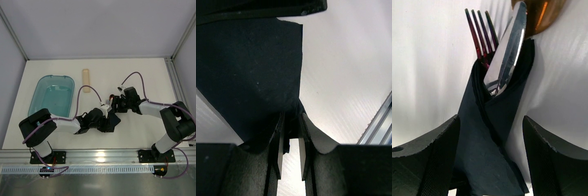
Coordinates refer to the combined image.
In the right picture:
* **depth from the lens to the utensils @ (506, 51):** 12.3 centimetres
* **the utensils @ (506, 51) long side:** 6.8 centimetres
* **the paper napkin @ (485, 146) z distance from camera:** 16.9 centimetres
